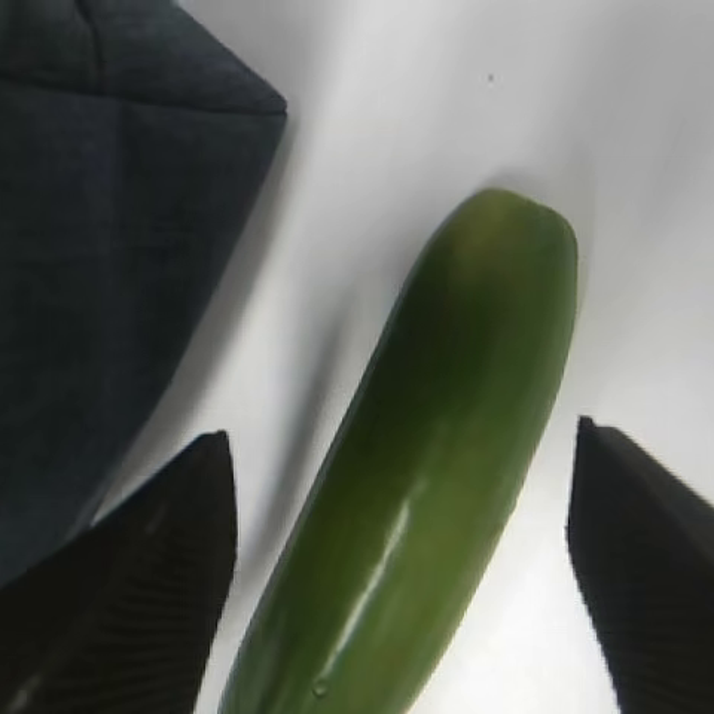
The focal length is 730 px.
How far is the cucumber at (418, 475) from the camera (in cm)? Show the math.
True size ≈ 4.5 cm
Opposite edges: (334, 437), (508, 516)
Size in the image = √((508 - 334)² + (516 - 437)²) = 191 px
Depth = focal length · true size / size in the image = 730 · 4.5 / 191 = 17.2 cm
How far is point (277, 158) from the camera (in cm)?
21.3
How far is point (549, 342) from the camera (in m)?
0.166
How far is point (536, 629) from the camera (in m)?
0.204
